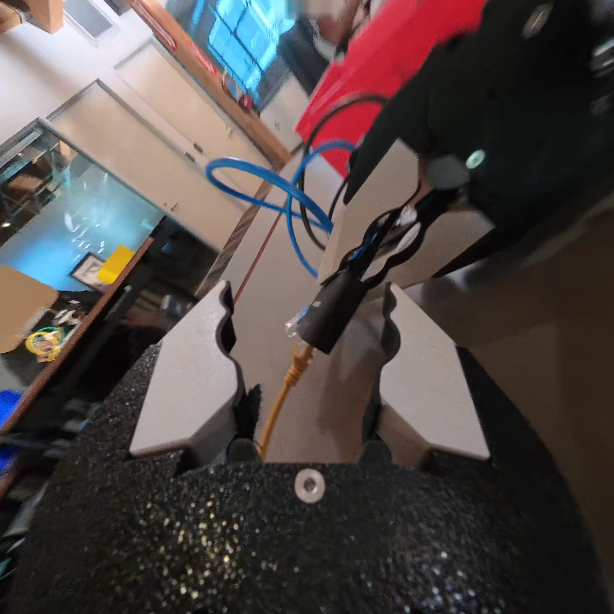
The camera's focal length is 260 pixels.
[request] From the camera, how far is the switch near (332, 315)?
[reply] about 159 mm
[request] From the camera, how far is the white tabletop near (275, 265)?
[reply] about 421 mm
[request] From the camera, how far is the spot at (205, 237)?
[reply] about 4038 mm
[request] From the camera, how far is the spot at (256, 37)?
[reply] about 4188 mm
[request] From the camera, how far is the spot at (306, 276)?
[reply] about 331 mm
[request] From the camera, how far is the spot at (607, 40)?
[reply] about 89 mm
